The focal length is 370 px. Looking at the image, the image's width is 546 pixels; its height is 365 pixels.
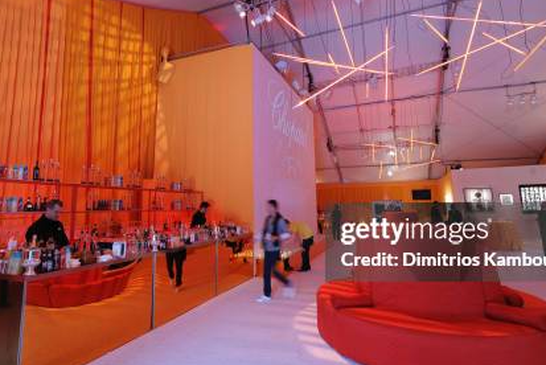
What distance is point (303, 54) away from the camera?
39.1ft

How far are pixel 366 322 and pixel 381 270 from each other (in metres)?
0.75

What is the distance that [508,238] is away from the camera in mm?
11338

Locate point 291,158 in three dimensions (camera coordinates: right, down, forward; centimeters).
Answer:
(48, -70, 1015)

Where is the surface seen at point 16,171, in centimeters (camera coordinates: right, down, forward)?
(-331, -15, 461)

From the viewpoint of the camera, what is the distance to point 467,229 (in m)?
4.24

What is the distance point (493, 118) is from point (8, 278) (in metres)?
16.5

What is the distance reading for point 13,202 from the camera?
4.47m

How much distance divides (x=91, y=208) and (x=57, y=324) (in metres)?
2.08

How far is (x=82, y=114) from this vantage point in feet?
20.3

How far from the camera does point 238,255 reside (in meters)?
7.38

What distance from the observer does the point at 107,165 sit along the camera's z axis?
6.67 meters

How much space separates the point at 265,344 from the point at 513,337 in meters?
2.03

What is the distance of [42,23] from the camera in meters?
5.54

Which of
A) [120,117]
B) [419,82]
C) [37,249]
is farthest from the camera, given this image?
[419,82]

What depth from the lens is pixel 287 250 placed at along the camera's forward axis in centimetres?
769

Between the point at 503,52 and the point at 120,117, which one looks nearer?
the point at 120,117

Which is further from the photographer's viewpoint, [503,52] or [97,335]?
[503,52]

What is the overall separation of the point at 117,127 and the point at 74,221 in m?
1.99

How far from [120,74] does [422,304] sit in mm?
6455

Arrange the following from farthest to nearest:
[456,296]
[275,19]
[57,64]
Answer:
1. [275,19]
2. [57,64]
3. [456,296]

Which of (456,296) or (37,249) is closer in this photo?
(37,249)

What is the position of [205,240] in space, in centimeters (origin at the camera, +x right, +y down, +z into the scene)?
(-103, 85, 567)
